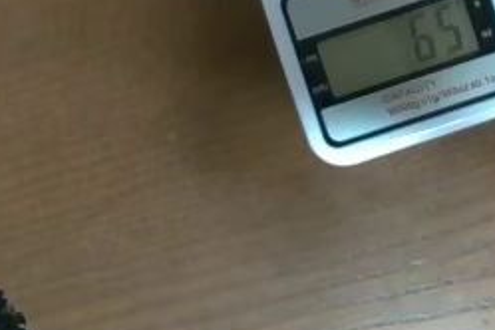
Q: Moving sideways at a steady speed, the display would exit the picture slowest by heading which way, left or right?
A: Left
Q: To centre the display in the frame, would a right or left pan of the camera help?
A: Right
